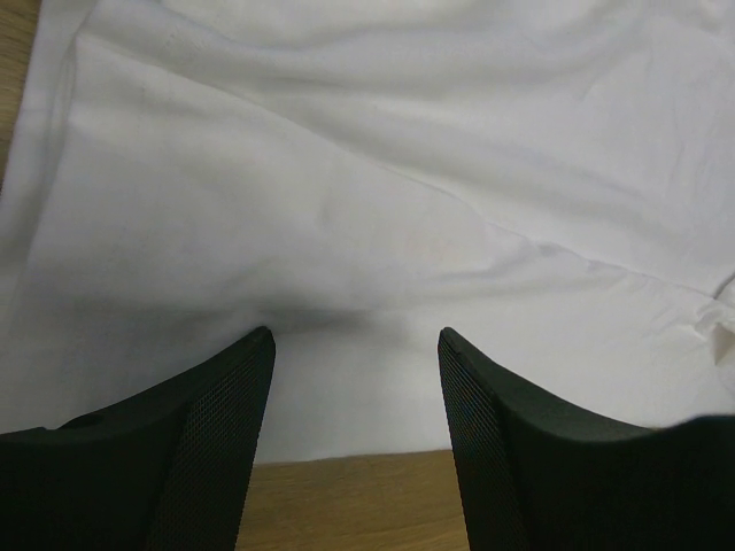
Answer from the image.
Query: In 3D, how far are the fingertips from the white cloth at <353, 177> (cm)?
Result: 5.7 centimetres
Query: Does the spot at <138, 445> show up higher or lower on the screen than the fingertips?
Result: lower
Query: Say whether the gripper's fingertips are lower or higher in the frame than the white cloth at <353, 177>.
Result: lower
